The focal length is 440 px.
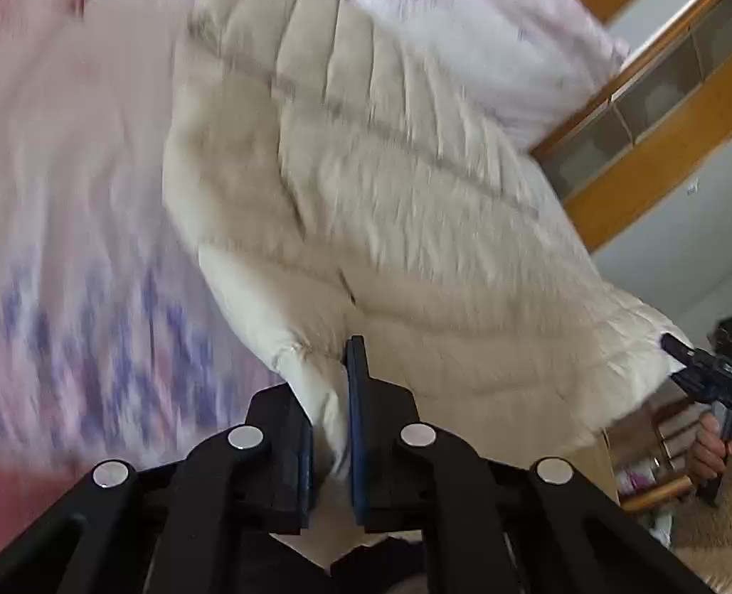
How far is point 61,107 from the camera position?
19.2cm

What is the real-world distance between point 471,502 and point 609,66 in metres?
0.844

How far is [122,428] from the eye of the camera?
0.147 m

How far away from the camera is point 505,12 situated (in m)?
0.530

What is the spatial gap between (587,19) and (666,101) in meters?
1.445

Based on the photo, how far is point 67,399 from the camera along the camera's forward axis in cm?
13.5

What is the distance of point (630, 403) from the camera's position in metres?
0.377

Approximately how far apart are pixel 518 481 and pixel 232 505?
0.183 feet

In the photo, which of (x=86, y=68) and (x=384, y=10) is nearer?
(x=86, y=68)

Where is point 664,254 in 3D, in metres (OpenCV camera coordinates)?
(1.686, -0.182, 2.049)

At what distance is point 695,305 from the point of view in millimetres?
2681

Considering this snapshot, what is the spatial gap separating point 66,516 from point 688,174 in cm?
219.1

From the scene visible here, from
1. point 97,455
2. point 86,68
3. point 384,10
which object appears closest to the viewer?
point 97,455

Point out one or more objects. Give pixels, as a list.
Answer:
- wooden wall shelf [692, 64]

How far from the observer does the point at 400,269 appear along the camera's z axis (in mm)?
290

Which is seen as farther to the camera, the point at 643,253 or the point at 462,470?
the point at 643,253

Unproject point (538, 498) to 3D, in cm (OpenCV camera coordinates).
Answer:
(3.2, 3.8, 7.2)

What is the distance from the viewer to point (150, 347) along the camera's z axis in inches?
6.74
